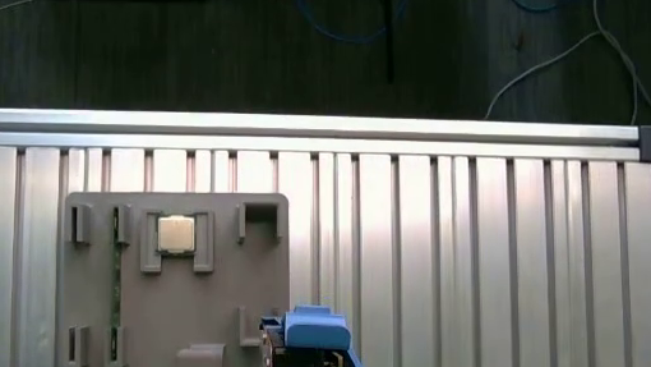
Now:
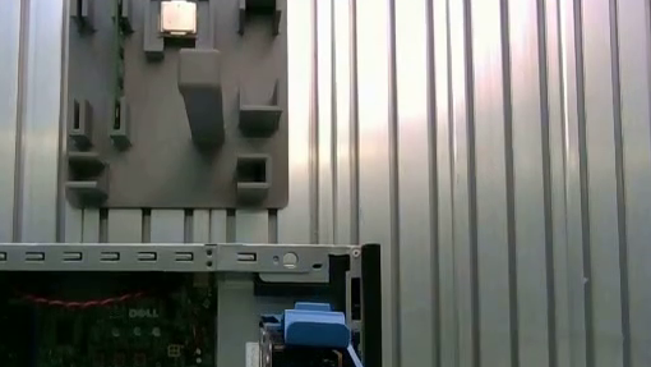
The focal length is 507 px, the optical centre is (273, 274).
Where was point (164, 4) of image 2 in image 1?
[161, 220]
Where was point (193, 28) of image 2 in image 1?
[191, 246]
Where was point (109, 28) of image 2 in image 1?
[104, 246]
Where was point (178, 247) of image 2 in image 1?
out of view
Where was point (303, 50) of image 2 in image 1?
[304, 255]
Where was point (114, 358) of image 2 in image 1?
out of view
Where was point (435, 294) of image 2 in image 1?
out of view
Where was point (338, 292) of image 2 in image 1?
out of view
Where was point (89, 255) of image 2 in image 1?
out of view
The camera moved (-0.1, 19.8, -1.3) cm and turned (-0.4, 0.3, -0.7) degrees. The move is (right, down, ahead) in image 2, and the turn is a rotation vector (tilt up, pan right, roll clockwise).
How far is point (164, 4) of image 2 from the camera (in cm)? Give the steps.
In image 1: (161, 220)
Lens distortion: small
With the camera's turn undone = (161, 220) rotated by (0.4, -0.3, 0.7) degrees = (159, 215)
Disparity in y = 215 - 4 = 211 px
Pixels from centre = 215 - 274 = -59 px
Depth = (focal length · move down - pixels from centre · move ahead) / disparity = (507 · 19.8 - (-59) · (-1.3)) / 211 = (10038.6 - 76.7) / 211 = 9961.9 / 211 = 47.2 cm
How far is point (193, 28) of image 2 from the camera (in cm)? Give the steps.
In image 1: (191, 246)
Lens distortion: small
With the camera's turn undone = (191, 246) rotated by (0.4, -0.3, 0.7) degrees = (189, 241)
Disparity in y = 241 - 28 = 213 px
Pixels from centre = 241 - 274 = -33 px
Depth = (focal length · move down - pixels from centre · move ahead) / disparity = (507 · 19.8 - (-33) · (-1.3)) / 213 = (10038.6 - 42.9) / 213 = 9995.7 / 213 = 46.9 cm
